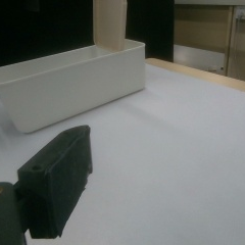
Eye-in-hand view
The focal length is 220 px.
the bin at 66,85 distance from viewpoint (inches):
14.6
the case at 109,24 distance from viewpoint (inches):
16.3
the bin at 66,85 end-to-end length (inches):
10.1
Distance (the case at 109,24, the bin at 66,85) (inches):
5.7
